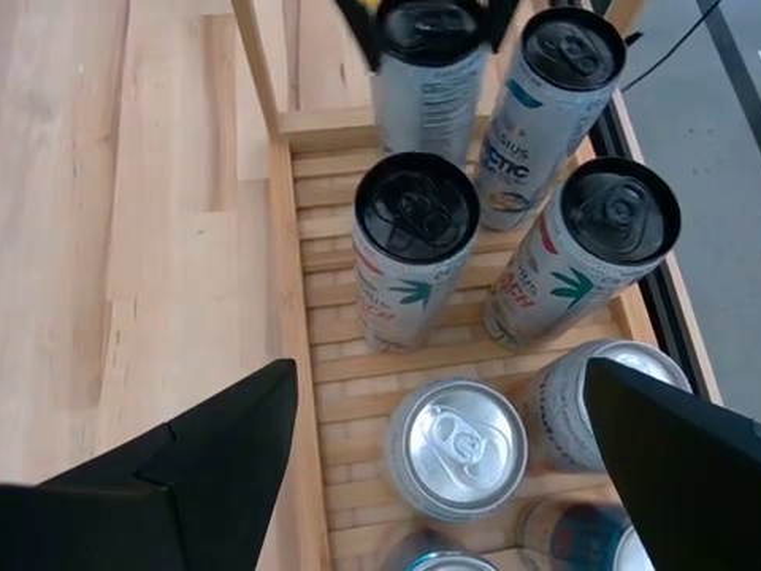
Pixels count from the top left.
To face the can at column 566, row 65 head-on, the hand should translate 7.5 cm to the right and 7.0 cm up.
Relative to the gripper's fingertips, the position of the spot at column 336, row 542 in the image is lower.
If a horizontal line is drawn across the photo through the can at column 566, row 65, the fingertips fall below it.
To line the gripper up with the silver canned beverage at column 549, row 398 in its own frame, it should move 6.4 cm to the right and 8.5 cm down.
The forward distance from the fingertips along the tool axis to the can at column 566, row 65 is 18.8 cm.
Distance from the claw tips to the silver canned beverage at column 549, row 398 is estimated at 16.3 cm.
